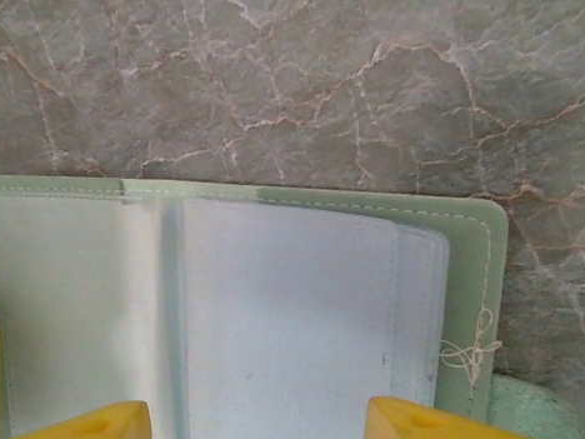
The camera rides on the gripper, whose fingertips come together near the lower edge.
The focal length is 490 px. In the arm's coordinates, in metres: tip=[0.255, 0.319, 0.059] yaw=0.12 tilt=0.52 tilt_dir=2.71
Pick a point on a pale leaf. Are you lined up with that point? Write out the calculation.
Pale leaf: at (286, 340)
Where the gripper would land: (322, 343)
Gap right in the image ~ -0.009 m
Gap up in the image ~ -0.001 m
Image right, in the arm's axes = (cos(yaw), sin(yaw)) = (cos(0.12), sin(0.12)) = (0.993, 0.120)
Image up, in the arm's axes = (-sin(yaw), cos(yaw)) = (-0.120, 0.993)
Move = gap right * image right + gap up * image up = -0.009 * (0.993, 0.120) + (-0.001) * (-0.120, 0.993) = (-0.009, -0.002) m
New position = tip + move = (0.255, 0.319) + (-0.009, -0.002) = (0.246, 0.317) m
Distance to move = sqrt((-0.009)**2 + (-0.002)**2) = 0.009 m
Lined up (within 0.02 m)? 0.009 < 0.02, so yes
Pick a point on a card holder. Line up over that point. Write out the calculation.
Card holder: at (74, 303)
Where the gripper would land: (322, 343)
Gap right in the image ~ -0.080 m
Gap up in the image ~ 0.002 m
Image right, in the arm's axes = (cos(yaw), sin(yaw)) = (cos(0.12), sin(0.12)) = (0.993, 0.120)
Image up, in the arm's axes = (-sin(yaw), cos(yaw)) = (-0.120, 0.993)
Move = gap right * image right + gap up * image up = -0.080 * (0.993, 0.120) + 0.002 * (-0.120, 0.993) = (-0.080, -0.008) m
New position = tip + move = (0.255, 0.319) + (-0.080, -0.008) = (0.175, 0.311) m
Distance to move = sqrt((-0.080)**2 + (-0.008)**2) = 0.080 m
Already lined up (within 0.02 m)? 0.080 >= 0.02, so no
